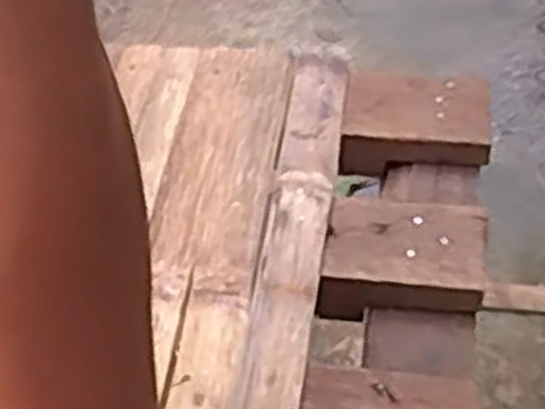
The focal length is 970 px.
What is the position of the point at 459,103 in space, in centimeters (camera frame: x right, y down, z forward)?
(11.0, -6.0, 57.1)

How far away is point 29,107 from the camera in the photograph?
192mm

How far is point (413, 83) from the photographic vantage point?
0.587 m

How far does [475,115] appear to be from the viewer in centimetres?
56.5

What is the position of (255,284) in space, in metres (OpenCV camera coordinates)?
(-0.008, 0.039, 0.475)

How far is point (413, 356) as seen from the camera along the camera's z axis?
490 mm

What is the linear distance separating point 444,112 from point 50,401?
0.378 meters

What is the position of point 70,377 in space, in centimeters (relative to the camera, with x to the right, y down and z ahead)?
(-4.8, 4.2, 23.2)

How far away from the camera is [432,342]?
0.490m

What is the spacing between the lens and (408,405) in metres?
0.440

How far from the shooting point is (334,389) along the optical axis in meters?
0.445

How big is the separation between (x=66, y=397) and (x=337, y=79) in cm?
37.1

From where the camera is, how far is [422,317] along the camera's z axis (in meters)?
0.496

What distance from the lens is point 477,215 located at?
0.518m

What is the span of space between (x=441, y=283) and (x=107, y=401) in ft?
0.876
